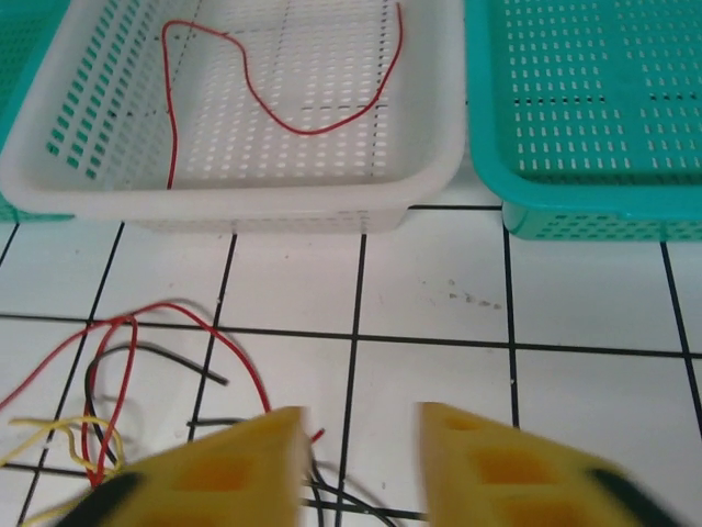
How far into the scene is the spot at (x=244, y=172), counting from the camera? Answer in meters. It's roughly 0.350 m from the lens.
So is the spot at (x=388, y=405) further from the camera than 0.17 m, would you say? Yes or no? Yes
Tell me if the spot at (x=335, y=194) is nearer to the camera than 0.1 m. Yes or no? No
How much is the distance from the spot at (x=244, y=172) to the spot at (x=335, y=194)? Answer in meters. Somewhere around 0.167 m.
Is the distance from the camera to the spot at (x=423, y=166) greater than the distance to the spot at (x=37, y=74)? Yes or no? No
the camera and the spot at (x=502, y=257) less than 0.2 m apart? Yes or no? No
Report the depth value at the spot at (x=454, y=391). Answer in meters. Maybe 0.264 m.
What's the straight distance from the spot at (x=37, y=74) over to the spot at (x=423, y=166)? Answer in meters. roughly 0.256 m
